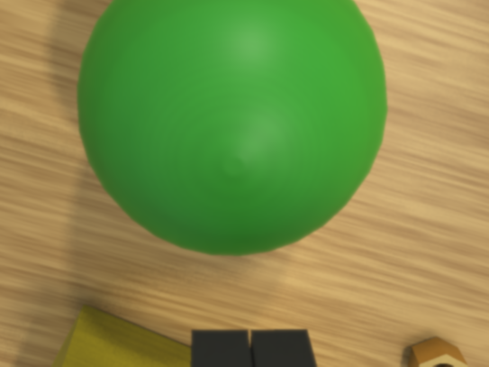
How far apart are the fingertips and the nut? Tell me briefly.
94 mm in a straight line.
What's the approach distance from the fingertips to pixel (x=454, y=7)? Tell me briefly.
About 52 mm, forward only.
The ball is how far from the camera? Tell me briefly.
90 mm.
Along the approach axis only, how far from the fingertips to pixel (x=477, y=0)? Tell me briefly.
52 mm forward.
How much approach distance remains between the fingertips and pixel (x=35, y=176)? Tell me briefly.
57 mm forward.
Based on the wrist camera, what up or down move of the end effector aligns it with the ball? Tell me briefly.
A correction of 60 mm up.
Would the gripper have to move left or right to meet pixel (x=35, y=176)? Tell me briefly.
It's left for pixel (x=35, y=176).
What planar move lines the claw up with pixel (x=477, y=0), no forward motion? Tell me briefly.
Roughly 62 mm right and 69 mm up.
